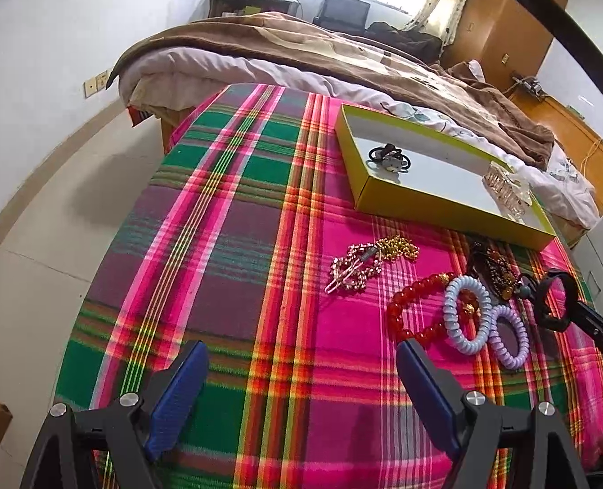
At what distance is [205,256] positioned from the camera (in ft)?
0.524

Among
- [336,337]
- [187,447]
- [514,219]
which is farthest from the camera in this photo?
[514,219]

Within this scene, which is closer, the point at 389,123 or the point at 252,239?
the point at 252,239

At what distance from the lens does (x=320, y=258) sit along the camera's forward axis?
0.178 m

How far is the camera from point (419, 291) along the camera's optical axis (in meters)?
0.173

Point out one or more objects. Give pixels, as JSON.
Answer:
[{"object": "red bead bracelet", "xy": [411, 307]}, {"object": "dark bead necklace", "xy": [499, 273]}]

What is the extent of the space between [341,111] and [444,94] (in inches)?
41.80

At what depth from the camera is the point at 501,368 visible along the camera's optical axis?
0.487 ft

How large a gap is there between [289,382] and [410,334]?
0.076 metres

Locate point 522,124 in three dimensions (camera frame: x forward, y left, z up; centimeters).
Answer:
(106.2, -121.9, 70.2)

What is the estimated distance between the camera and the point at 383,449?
10.7cm

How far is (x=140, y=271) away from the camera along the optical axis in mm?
143

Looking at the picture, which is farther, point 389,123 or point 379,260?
point 389,123

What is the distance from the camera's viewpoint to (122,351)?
4.40 inches

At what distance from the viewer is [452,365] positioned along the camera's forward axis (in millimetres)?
145

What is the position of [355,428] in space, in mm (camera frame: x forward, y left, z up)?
(113, -27, -91)

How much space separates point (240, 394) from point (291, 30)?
1.264 meters

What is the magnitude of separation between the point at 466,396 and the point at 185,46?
0.799 metres
